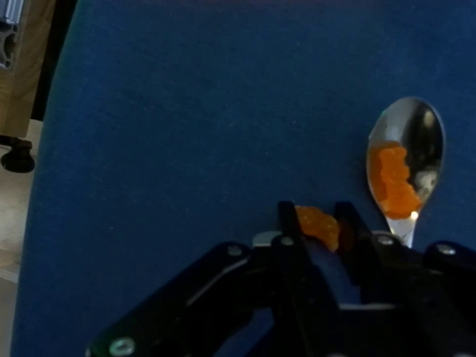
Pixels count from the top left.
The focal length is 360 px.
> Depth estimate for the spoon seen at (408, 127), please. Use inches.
Somewhere near 6.5 inches.
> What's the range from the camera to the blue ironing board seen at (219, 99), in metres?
The depth is 0.179 metres.
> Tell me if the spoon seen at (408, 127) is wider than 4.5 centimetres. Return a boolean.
false
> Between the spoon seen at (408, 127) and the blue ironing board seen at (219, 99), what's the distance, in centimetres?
Straight line: 9.0 centimetres.
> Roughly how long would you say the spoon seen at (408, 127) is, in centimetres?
It's about 5.3 centimetres long.
